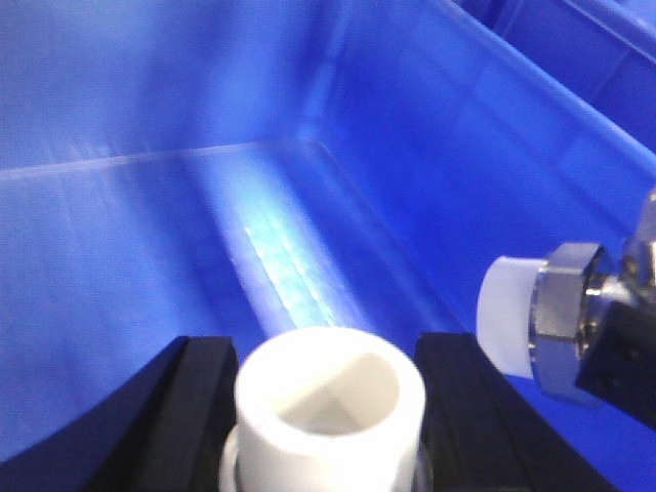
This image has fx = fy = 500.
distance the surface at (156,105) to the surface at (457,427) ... 325mm.
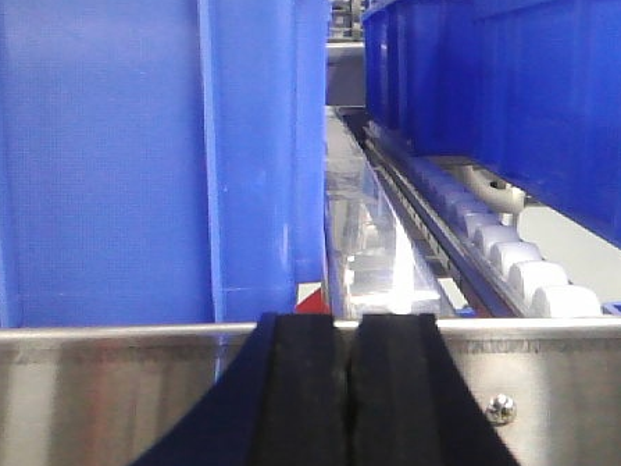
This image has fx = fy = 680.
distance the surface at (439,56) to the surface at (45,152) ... 509mm.
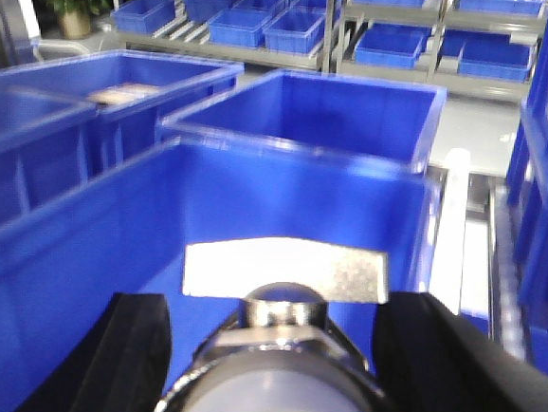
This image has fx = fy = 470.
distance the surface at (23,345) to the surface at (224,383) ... 371mm.
